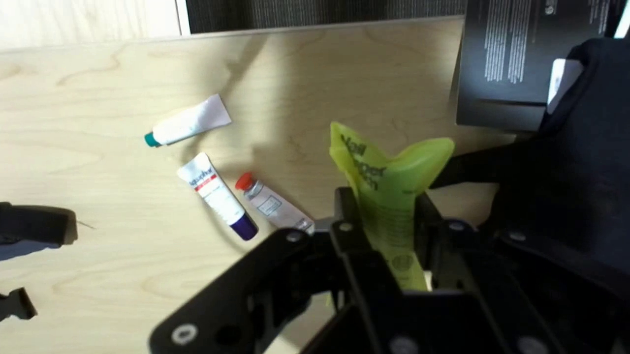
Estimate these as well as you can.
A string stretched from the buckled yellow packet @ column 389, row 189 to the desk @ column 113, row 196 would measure 277 millimetres.
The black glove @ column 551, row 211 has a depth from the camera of 267 millimetres.
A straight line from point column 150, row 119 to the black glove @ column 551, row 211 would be 321 millimetres long.
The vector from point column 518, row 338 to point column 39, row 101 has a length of 364 millimetres.
